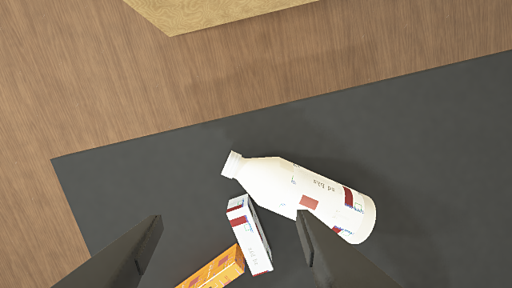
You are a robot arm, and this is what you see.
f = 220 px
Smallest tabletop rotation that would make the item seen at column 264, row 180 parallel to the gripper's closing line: 26°
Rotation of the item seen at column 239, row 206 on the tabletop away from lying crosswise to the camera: 70°
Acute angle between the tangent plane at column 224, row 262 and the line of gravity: 0°
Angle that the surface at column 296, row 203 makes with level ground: 5°
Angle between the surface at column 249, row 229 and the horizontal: 0°
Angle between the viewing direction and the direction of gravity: 11°
